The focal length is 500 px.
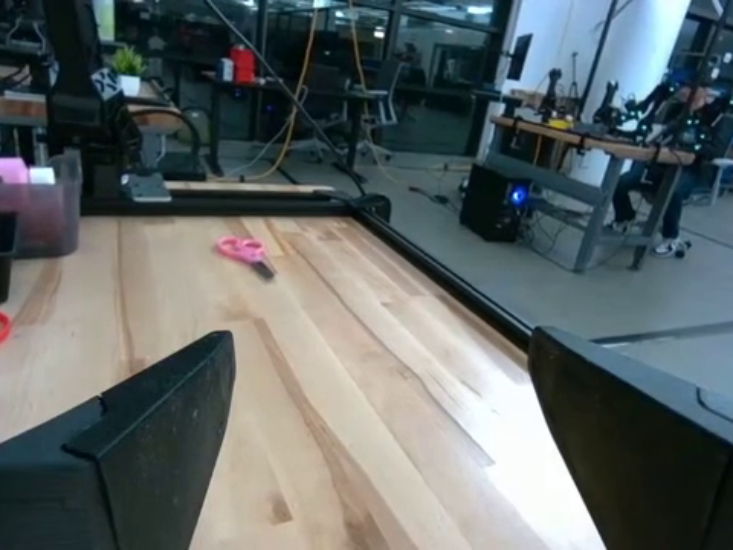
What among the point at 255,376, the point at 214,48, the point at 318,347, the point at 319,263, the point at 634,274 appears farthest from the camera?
the point at 214,48

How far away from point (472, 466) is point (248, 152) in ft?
13.939

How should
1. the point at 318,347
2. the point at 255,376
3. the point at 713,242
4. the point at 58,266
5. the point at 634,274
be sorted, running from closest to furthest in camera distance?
the point at 255,376, the point at 318,347, the point at 58,266, the point at 634,274, the point at 713,242

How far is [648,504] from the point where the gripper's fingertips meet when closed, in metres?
0.053

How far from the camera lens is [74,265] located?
0.501 meters

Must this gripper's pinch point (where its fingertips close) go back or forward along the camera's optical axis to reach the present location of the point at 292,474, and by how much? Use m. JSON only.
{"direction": "forward", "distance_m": 0.192}

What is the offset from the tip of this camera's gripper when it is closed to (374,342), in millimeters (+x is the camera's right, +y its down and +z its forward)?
(1, 45, 348)

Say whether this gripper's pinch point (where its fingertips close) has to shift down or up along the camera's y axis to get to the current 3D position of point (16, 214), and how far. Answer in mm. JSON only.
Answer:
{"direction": "up", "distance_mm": 76}

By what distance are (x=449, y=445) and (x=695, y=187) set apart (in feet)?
12.639

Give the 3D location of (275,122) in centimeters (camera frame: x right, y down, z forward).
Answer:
(-80.5, -134.3, 433.1)

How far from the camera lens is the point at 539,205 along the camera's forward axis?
11.316 ft

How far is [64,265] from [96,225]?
12.9 centimetres

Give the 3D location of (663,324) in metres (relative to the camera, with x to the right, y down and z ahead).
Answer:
(1.545, 0.258, 2.619)

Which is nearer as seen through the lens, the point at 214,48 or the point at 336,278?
the point at 336,278

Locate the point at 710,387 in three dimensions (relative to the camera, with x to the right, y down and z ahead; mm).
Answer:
(1462, 477, 2141)

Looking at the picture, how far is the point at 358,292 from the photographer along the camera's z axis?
553 mm

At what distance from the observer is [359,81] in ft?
14.043

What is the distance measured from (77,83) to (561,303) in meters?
2.526

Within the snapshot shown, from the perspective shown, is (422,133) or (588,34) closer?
(588,34)

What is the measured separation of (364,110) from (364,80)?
0.262m

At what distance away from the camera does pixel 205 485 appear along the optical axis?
0.087 metres

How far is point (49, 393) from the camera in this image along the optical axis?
0.328 metres

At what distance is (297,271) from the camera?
0.578 metres

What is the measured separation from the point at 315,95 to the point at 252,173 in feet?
2.934

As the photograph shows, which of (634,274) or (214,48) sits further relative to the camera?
(214,48)

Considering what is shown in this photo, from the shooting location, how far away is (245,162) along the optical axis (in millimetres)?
3863

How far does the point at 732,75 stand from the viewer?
4.406 metres
